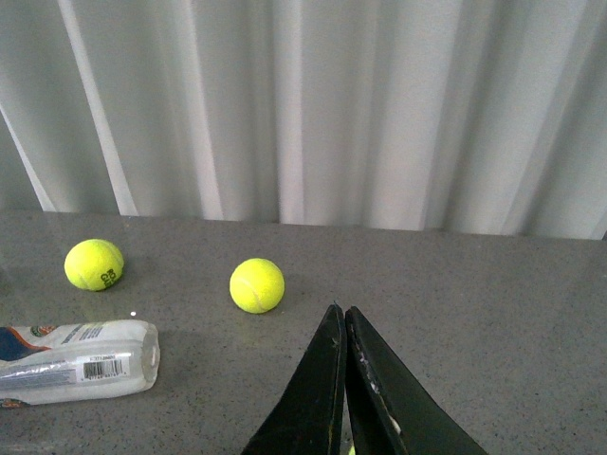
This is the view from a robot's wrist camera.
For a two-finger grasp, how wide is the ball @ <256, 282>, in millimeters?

It measures about 66 mm.

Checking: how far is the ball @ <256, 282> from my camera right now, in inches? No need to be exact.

The camera is 18 in from the ball @ <256, 282>.

